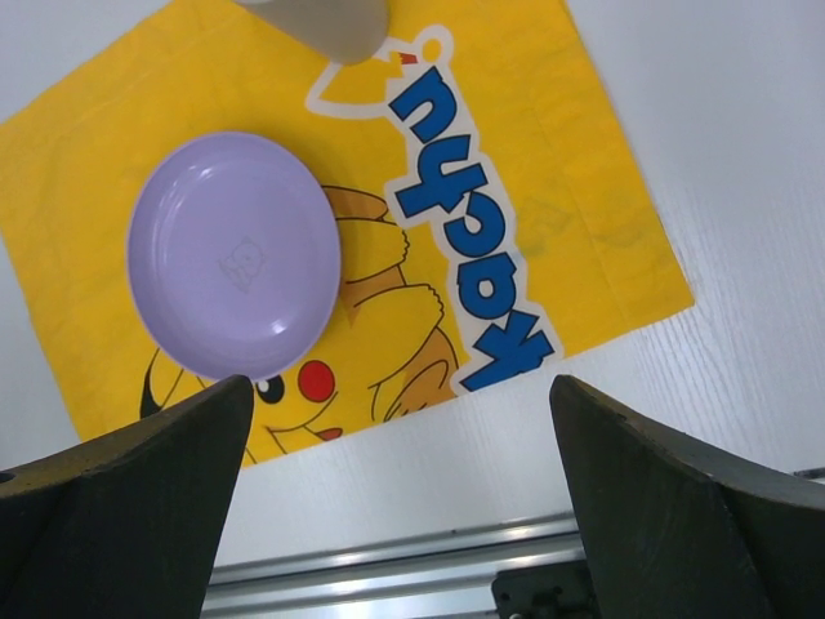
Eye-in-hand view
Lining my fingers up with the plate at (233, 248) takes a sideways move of 5.7 in to the left.
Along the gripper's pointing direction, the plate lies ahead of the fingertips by 9.2 in.
